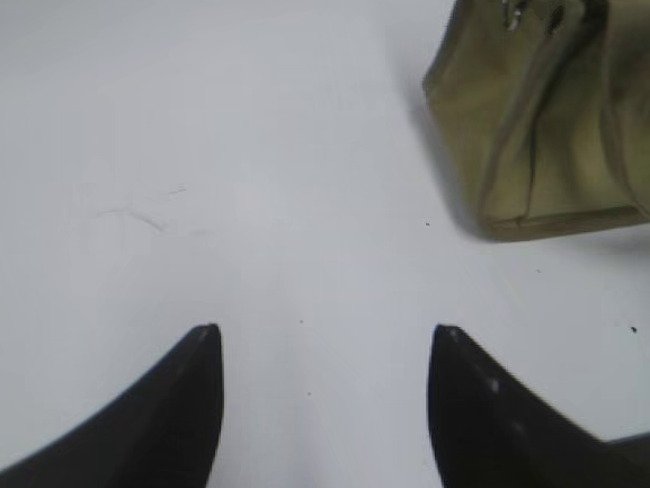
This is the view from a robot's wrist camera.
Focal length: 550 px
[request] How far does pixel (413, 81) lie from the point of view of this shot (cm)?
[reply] 51.2
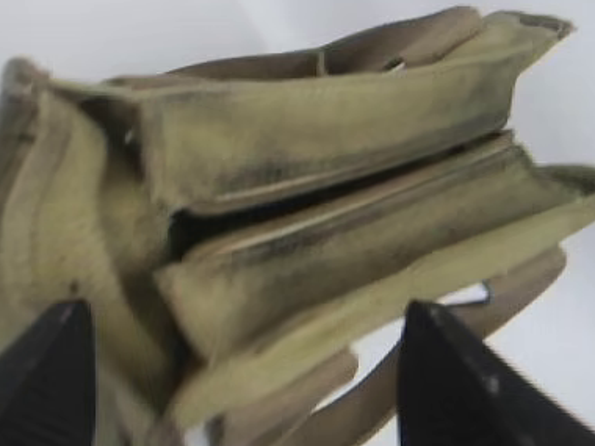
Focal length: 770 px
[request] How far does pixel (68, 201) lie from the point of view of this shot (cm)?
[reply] 21.1
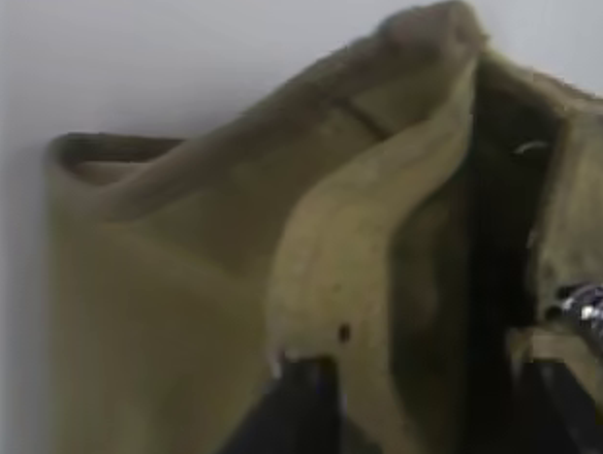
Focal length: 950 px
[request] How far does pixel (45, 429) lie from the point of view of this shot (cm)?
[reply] 32.2
